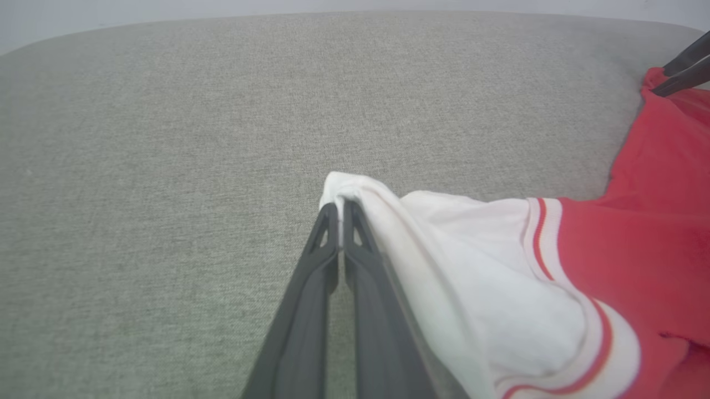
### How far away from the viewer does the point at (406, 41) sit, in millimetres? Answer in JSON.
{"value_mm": 274}

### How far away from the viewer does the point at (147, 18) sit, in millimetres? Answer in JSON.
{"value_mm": 347}

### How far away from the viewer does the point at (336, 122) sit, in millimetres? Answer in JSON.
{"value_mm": 196}

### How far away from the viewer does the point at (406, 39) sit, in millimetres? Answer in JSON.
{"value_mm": 278}

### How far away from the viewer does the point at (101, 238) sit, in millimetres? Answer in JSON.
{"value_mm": 142}

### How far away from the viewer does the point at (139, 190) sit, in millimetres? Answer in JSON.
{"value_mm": 159}

